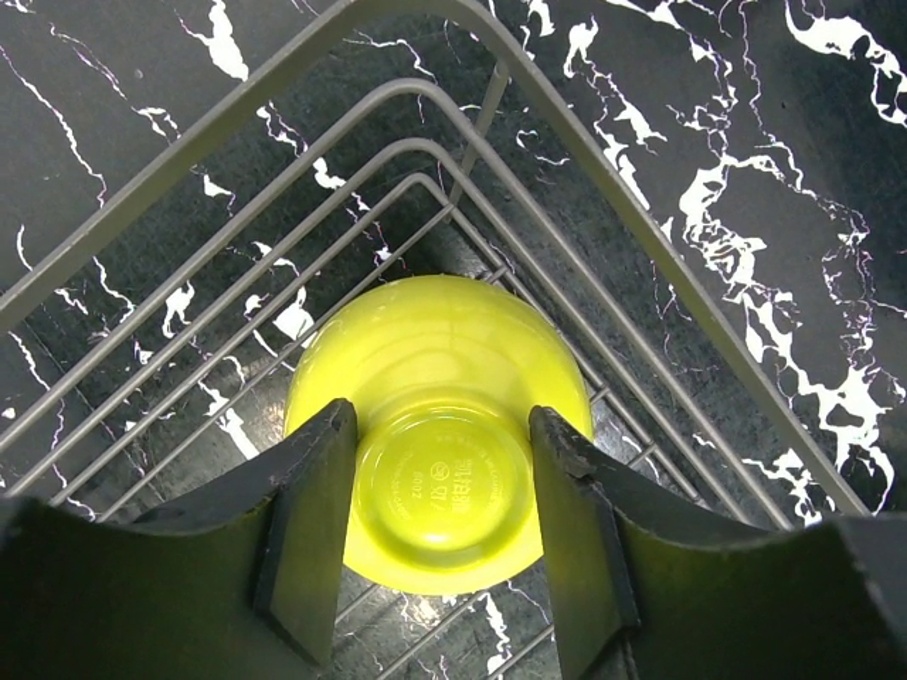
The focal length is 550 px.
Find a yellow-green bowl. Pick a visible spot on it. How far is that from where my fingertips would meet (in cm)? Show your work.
Where the fingertips would meet: pixel (448, 417), depth ≈ 14.9 cm
Yellow-green bowl: pixel (442, 361), depth ≈ 15.0 cm
Ahead = object depth - fingertip depth = 15.0 - 14.9 = 0.1 cm
Right of the fingertips ≈ -0.2 cm
Down from the fingertips ≈ -1.5 cm
Straight-line distance = sqrt(ahead^2 + right^2 + down^2) = sqrt(0.1^2 + (-0.2)^2 + (-1.5)^2) = 1.5 cm
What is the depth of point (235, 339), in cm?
20.3
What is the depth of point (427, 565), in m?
0.151
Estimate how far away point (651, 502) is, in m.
0.084
